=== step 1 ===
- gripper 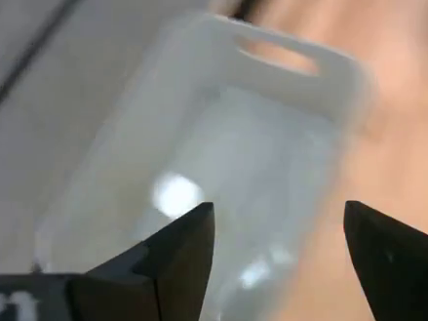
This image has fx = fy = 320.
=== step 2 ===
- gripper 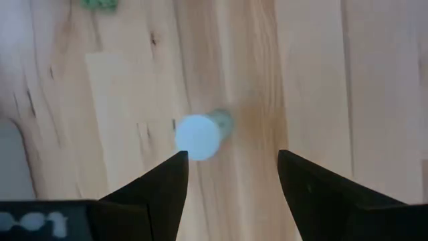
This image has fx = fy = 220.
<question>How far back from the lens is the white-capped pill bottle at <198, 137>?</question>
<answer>The depth is 116 millimeters.</answer>
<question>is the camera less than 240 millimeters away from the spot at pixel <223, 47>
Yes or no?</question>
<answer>Yes</answer>
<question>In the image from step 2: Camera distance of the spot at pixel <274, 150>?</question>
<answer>Maybe 170 millimeters.</answer>
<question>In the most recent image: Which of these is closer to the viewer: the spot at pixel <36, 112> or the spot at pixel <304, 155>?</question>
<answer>The spot at pixel <304, 155> sits closer.</answer>
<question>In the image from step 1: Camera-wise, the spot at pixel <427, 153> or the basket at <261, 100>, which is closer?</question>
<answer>It's the spot at pixel <427, 153>.</answer>
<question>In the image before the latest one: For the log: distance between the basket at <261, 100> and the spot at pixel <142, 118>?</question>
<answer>approx 105 millimeters</answer>
